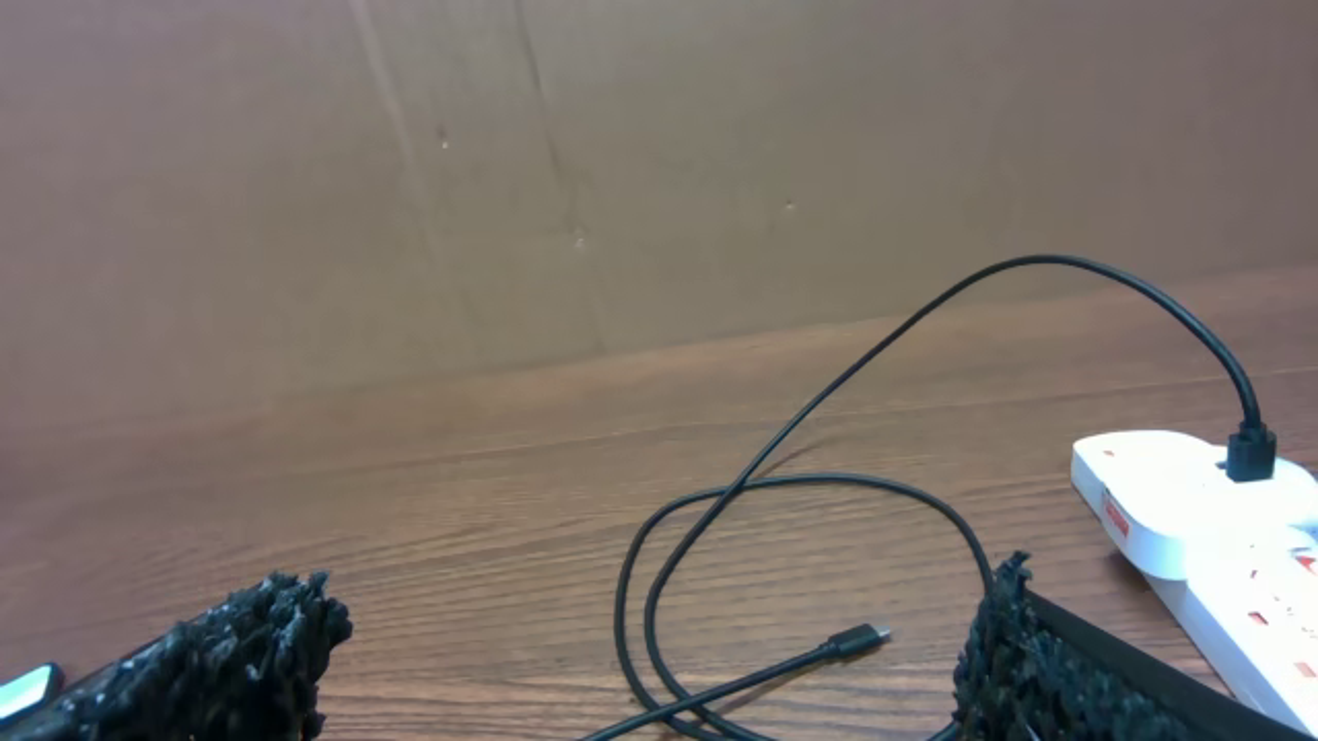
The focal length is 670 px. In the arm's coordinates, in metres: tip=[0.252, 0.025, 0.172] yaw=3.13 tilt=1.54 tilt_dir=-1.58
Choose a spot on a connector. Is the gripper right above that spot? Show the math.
Connector: pixel (1251, 445)
Where the gripper would land: below the image
Error right in the image ≈ 0.213 m
Error up in the image ≈ 0.148 m
Image right, in the arm's axes = (cos(yaw), sin(yaw)) = (cos(3.13), sin(3.13)) = (-1.000, 0.012)
Image up, in the arm's axes = (-sin(yaw), cos(yaw)) = (-0.012, -1.000)
Move = error right × image right + error up × image up = 0.213 × (-1.000, 0.012) + 0.148 × (-0.012, -1.000) = (-0.215, -0.145) m
Target = tip + move = (0.252, 0.025) + (-0.215, -0.145) = (0.037, -0.120) m
Length of the move = √((-0.215)² + (-0.145)²) = 0.259 m
Lined up (within 0.02 m)? 0.259 ≥ 0.02, so no
